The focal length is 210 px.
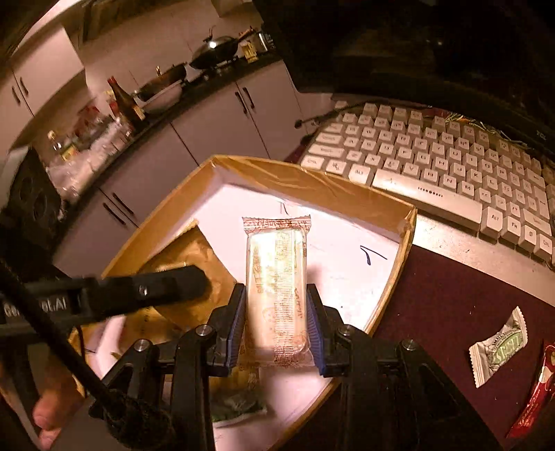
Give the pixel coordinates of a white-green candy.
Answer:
(500, 347)

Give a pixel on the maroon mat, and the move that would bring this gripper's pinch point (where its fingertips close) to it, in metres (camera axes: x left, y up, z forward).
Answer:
[451, 312], offset (-0.123, -0.018, -0.023)

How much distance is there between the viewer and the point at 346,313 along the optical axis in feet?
0.441

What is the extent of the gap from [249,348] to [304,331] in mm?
30

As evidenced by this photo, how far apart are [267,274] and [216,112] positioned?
95.1 cm

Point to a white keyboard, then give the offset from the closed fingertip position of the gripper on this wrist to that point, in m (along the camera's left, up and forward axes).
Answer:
(433, 152), offset (-0.147, 0.114, 0.020)

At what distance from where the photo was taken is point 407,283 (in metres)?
0.132

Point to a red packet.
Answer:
(534, 397)

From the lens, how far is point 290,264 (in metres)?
0.119

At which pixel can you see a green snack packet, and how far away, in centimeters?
(239, 406), 9.6 centimeters

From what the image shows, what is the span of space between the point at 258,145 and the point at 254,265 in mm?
1086

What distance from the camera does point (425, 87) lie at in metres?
0.154

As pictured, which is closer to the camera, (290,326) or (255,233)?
(290,326)

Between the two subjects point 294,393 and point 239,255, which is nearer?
point 294,393

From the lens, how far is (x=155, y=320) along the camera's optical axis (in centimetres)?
15.1

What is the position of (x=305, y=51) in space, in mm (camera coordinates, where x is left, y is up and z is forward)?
(-40, 240, 202)

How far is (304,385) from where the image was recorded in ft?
0.369

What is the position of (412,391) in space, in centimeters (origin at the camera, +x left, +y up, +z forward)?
(-4.2, -4.8, 4.2)

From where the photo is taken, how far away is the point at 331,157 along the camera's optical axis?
0.197 m

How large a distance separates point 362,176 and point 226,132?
2.981 ft

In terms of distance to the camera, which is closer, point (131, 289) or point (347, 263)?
point (131, 289)

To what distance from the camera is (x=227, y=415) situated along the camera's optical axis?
0.092 m

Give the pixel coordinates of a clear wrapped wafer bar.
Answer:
(275, 284)
